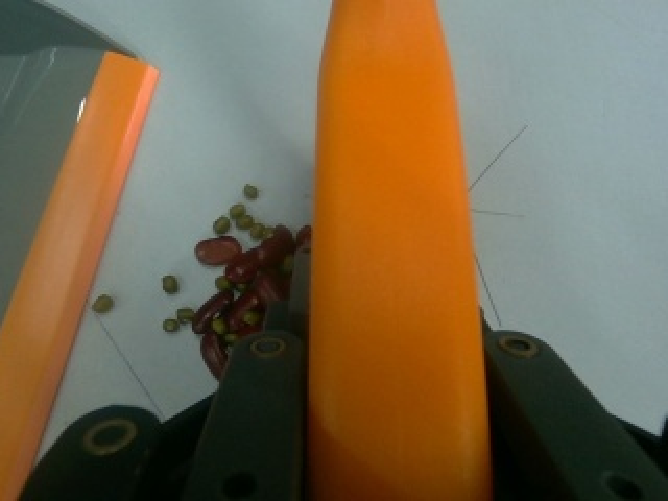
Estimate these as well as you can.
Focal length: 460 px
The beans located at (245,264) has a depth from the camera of 12.7 centimetres.
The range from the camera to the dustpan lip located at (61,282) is 12.1 centimetres.
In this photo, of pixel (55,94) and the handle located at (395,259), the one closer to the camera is the handle located at (395,259).
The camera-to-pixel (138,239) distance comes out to 13.3 centimetres.
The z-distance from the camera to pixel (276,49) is 15.2 centimetres.
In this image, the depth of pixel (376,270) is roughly 7.1 centimetres.
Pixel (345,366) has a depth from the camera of 6.7 centimetres.
